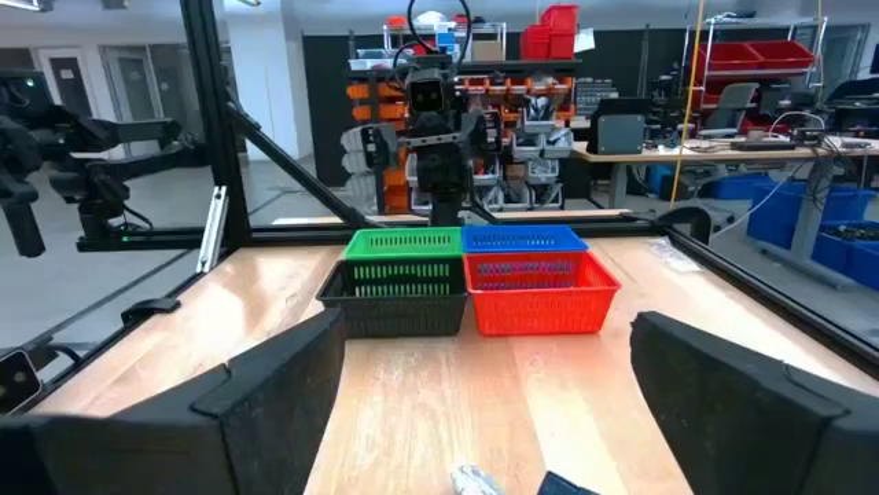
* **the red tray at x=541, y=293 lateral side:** right
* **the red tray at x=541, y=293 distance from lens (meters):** 0.429
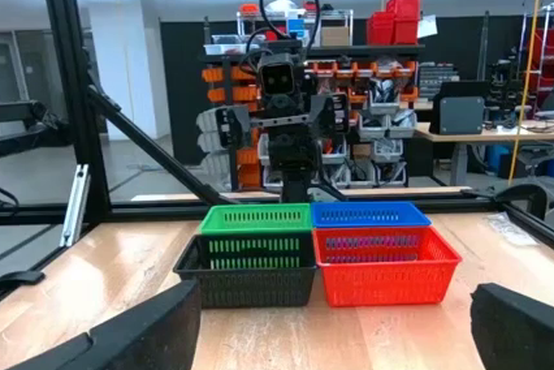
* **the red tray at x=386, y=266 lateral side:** right
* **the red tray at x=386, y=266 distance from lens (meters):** 0.429
